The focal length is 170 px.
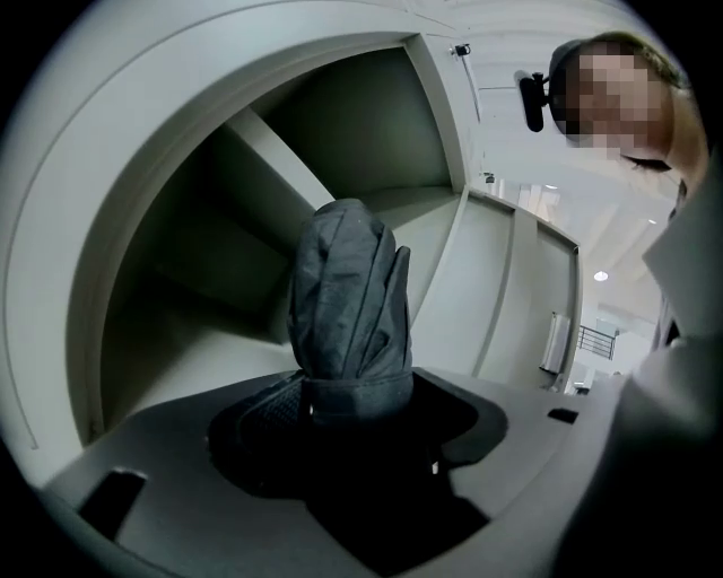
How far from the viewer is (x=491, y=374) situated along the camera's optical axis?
0.554 ft

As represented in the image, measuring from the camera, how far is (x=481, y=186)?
1.035 ft

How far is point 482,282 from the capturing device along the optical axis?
0.698 feet

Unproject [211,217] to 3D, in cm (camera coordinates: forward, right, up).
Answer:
(29.3, -33.6, 16.1)

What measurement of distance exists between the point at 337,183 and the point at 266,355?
18.34 inches

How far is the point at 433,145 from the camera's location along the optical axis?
8.50 inches

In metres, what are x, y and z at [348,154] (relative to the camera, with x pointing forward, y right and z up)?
(0.321, -0.029, 0.300)

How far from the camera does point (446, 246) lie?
0.733 feet

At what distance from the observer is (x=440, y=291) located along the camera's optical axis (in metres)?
0.23

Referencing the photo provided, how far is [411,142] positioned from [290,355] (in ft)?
1.52

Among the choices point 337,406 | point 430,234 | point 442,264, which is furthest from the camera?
point 430,234

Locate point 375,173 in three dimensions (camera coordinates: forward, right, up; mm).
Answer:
(346, 32, 265)

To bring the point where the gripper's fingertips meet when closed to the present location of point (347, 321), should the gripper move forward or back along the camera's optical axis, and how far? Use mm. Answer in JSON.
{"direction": "back", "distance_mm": 39}

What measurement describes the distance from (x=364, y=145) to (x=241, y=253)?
37.3 cm

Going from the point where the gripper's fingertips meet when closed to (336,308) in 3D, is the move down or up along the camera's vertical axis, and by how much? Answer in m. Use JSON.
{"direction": "up", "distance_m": 0.045}

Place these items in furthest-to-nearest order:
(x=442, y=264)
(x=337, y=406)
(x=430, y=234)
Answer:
(x=430, y=234) > (x=442, y=264) > (x=337, y=406)

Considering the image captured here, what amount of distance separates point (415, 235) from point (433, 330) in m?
0.16

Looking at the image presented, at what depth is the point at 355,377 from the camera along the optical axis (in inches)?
2.70

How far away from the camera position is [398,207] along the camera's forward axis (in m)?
0.33

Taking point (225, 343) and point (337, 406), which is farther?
point (225, 343)

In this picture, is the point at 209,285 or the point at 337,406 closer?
the point at 337,406

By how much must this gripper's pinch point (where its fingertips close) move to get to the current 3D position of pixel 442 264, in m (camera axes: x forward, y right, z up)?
(0.108, 0.102, 0.086)

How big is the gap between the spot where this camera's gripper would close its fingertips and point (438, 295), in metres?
0.16

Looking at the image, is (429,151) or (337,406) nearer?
(337,406)

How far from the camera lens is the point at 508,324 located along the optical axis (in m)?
0.18

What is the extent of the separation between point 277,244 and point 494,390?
49.4 cm

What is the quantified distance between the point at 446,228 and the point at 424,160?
0.14 m
